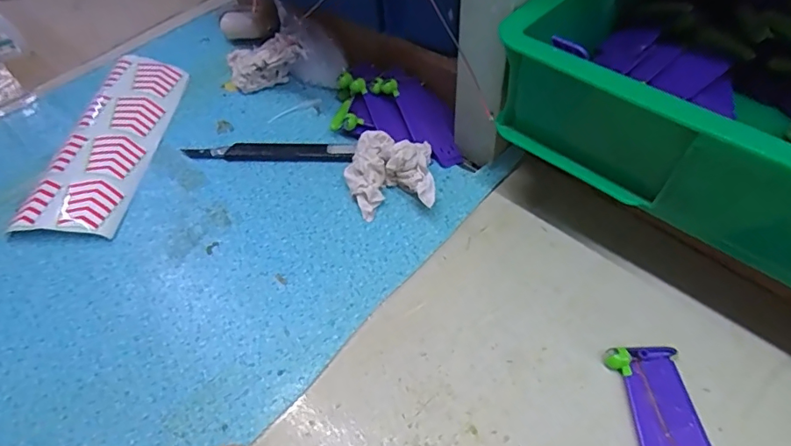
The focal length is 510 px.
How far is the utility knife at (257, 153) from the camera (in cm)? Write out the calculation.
Edge pixels: (182, 151), (353, 153)
Actual size parallel to the image plane ≈ 15.0 cm
Size in pixels = √((353 - 182)² + (153 - 151)²) = 171 px
Distance = focal length · actual size / size in pixels = 510 · 15.0 / 171 = 44.7 cm
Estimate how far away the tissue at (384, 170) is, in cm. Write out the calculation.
Edge pixels: (343, 177), (433, 177)
Actual size parallel to the image plane ≈ 7.2 cm
Size in pixels = 433 - 343 = 90 px
Distance = focal length · actual size / size in pixels = 510 · 7.2 / 90 = 40.8 cm
